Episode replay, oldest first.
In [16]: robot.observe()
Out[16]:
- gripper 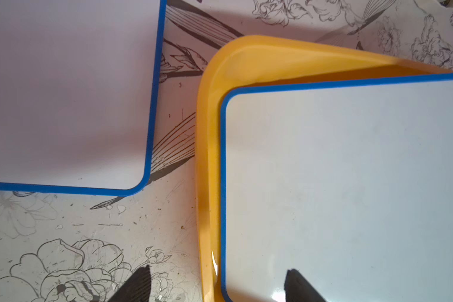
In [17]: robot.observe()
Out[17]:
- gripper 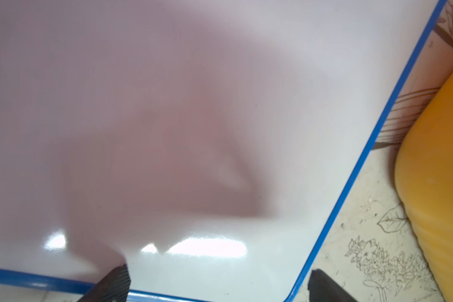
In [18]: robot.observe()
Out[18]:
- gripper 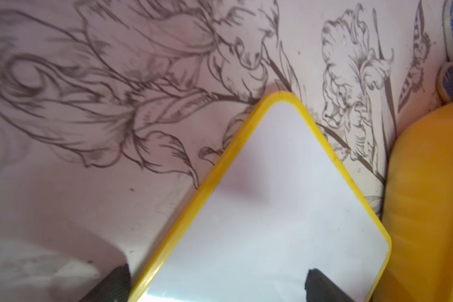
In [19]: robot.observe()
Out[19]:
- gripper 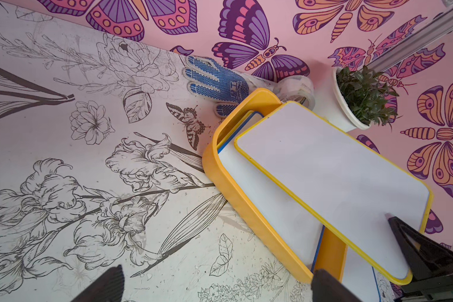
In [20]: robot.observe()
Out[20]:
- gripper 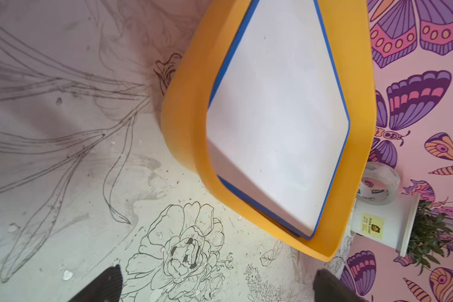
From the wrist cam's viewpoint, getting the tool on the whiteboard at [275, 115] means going up.
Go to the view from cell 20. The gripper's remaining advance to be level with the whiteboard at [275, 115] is 0.143 m.
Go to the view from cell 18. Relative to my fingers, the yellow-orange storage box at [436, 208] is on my right.
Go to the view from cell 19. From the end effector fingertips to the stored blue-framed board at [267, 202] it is 0.320 m.
